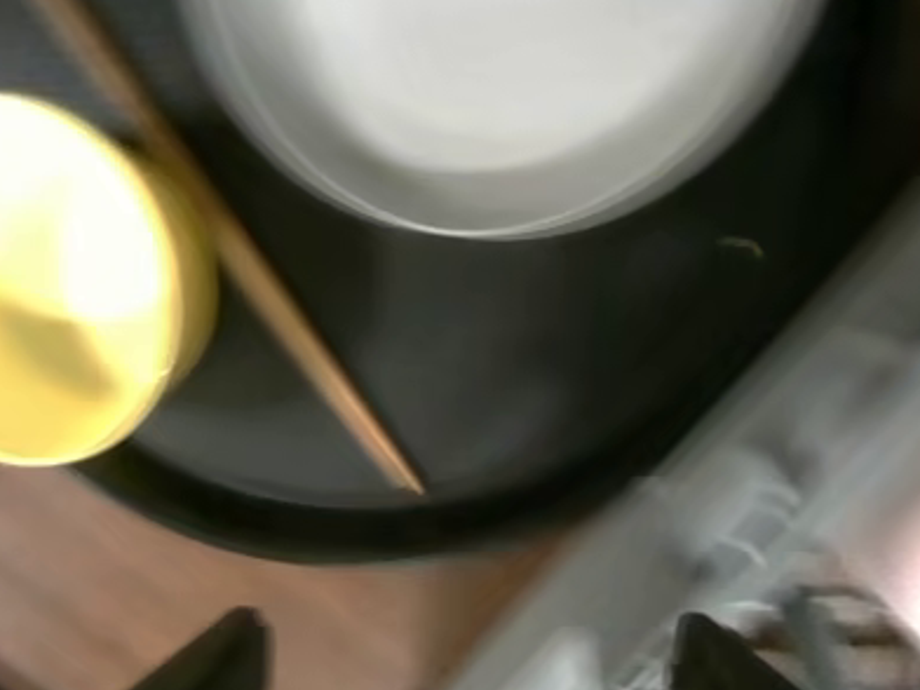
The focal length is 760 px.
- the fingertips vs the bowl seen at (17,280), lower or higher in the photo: Lower.
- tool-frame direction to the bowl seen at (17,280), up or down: Down.
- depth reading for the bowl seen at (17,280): 297 mm.
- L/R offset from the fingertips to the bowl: 177 mm left.
